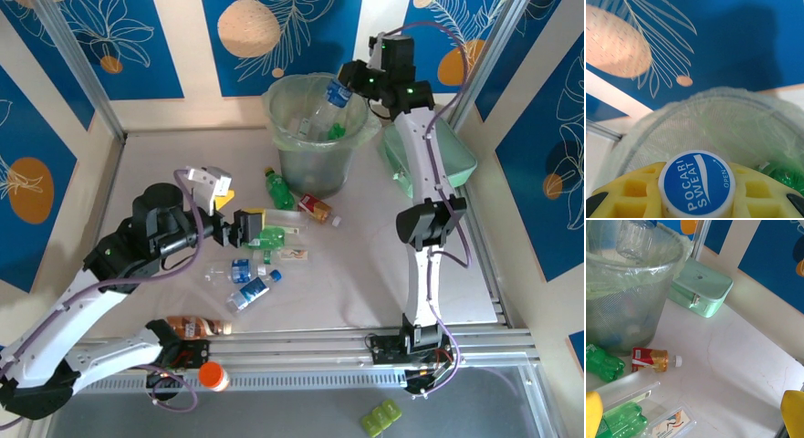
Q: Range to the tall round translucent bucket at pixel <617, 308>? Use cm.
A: Depth: 37.2 centimeters.
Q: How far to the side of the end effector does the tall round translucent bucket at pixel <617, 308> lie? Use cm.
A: Should be 14.5 centimeters to the left.
